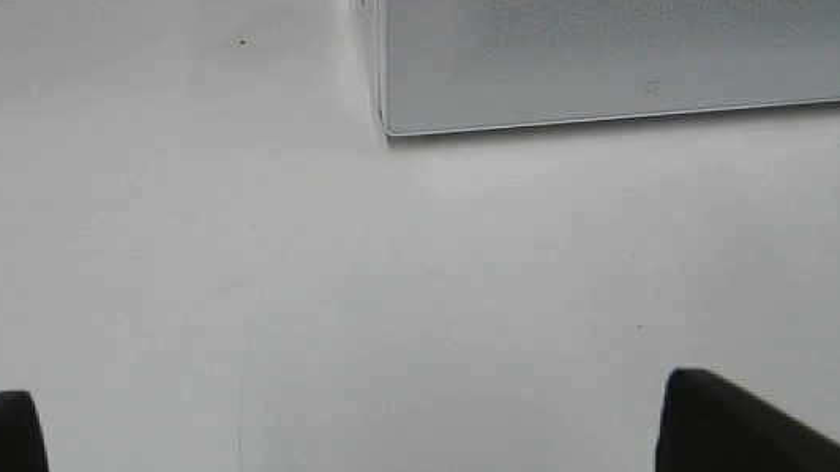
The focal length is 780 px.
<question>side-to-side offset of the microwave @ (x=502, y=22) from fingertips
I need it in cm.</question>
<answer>Right by 9.3cm.</answer>
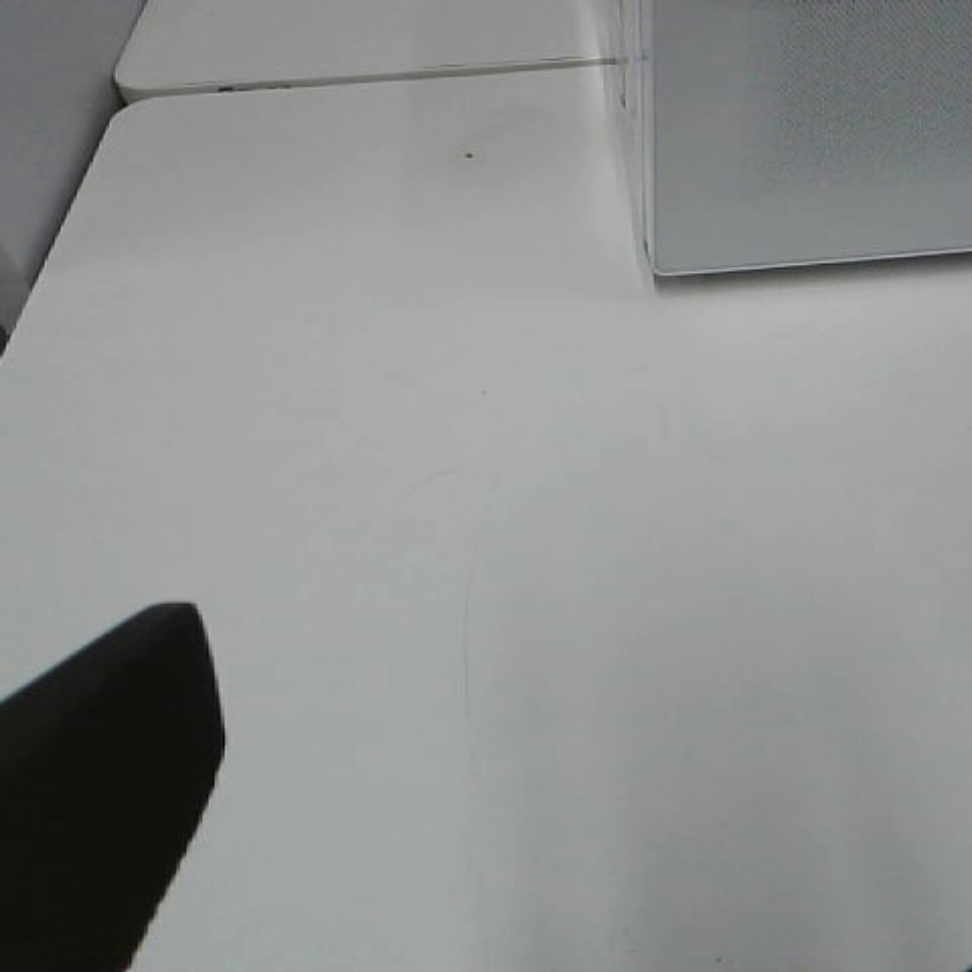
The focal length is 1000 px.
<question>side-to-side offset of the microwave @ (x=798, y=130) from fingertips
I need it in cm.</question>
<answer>Right by 9.1cm.</answer>
